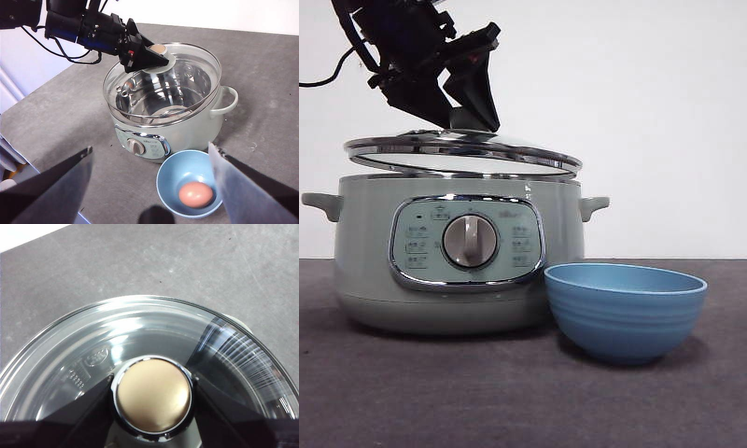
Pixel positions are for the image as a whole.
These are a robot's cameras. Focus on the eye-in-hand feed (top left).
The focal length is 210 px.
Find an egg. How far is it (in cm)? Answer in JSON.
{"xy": [196, 194], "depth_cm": 35.9}
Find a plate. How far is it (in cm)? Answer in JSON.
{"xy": [168, 175], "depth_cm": 40.0}
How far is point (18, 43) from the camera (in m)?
1.245
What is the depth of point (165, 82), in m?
0.503
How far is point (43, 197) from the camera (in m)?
0.079
